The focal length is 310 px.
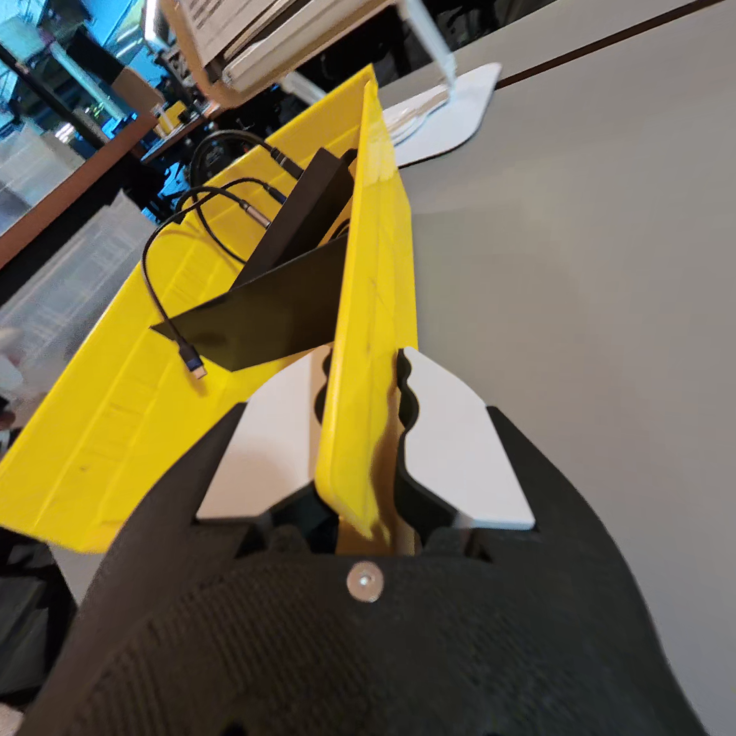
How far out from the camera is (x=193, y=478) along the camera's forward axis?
71mm

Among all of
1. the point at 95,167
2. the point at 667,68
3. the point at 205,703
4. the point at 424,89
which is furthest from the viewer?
the point at 95,167

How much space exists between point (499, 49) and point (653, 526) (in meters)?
0.53

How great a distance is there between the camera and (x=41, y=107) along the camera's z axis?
14.366ft

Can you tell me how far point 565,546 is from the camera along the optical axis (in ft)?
0.20

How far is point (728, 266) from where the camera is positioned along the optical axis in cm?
14.3

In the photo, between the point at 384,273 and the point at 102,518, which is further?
the point at 102,518

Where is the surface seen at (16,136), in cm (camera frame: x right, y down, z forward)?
(-75.5, -49.7, 66.3)

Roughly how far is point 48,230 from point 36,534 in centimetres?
76.4

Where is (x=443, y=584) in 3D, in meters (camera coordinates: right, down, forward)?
(0.012, 0.035, 0.050)

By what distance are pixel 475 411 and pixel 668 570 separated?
91mm

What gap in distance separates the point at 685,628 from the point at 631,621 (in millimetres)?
85

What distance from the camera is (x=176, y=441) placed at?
9.13 inches

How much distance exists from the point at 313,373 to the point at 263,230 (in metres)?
0.27

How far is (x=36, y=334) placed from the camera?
380 mm

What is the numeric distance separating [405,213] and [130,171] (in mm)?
871

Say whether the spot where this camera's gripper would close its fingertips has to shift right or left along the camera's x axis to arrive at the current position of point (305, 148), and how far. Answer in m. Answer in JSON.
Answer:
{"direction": "left", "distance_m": 0.052}

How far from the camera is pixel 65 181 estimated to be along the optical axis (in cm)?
62.8

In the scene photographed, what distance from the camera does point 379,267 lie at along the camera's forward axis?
0.14 meters

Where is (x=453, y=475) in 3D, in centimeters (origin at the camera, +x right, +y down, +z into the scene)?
(2.0, 2.6, 7.3)

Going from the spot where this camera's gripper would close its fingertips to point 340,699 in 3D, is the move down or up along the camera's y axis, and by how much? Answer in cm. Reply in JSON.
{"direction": "down", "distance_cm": 4.9}

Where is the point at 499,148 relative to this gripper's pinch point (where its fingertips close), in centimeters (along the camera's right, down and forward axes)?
(11.8, -19.1, 13.2)

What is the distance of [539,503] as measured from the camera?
67 mm

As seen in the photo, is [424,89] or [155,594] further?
[424,89]

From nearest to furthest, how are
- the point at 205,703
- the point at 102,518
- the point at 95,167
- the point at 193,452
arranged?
the point at 205,703, the point at 193,452, the point at 102,518, the point at 95,167

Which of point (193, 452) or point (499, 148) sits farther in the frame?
point (499, 148)

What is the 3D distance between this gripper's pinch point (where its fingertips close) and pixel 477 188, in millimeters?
208
